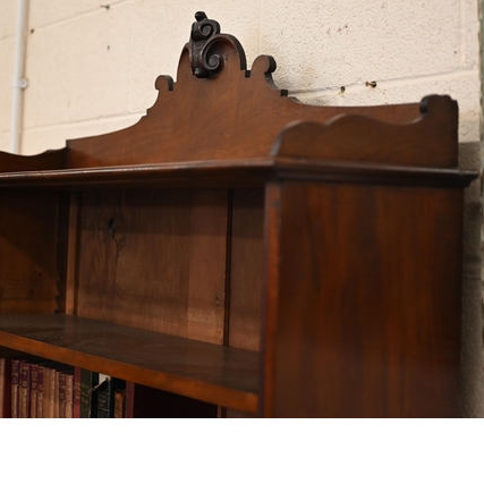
Question: Across, is the bookcase side panel at column 366, row 303 bigger than 80 cm?
Answer: no

Question: In this image, which is closer: the bookcase side panel at column 366, row 303 or the mahogany bookcase at column 218, row 253?
Answer: bookcase side panel

Question: What's the length of the vector from the wooden shelf at column 217, row 176 to the mahogany bookcase at column 218, row 253 (cm)? A rough figure will do.
Answer: 46

Question: What is the true 3D distance from the white pipe at column 19, row 70 to the lower shelf at column 127, row 354 (cm)? A rough figure will do.
Answer: 140

